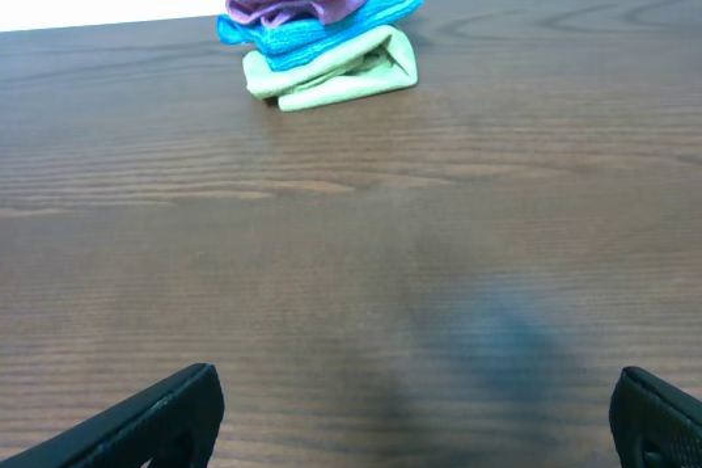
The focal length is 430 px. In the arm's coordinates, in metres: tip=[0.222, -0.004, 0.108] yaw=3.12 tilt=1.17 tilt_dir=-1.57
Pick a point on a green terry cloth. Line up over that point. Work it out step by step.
Green terry cloth: pixel (366, 67)
Spot straight below the gripper: below the image
Offset right in the image: about -0.046 m
Offset up in the image: about 0.337 m
Image right, in the arm's axes = (cos(yaw), sin(yaw)) = (cos(3.12), sin(3.12)) = (-1.000, 0.022)
Image up, in the arm's axes = (-sin(yaw), cos(yaw)) = (-0.022, -1.000)
Move = offset right * image right + offset up * image up = -0.046 * (-1.000, 0.022) + 0.337 * (-0.022, -1.000) = (0.039, -0.338) m
Goal = tip + move = (0.222, -0.004) + (0.039, -0.338) = (0.261, -0.342) m
Distance to move = sqrt(0.039^2 + (-0.338)^2) = 0.340 m
Already lined up (within 0.02 m)? 0.340 >= 0.02, so no
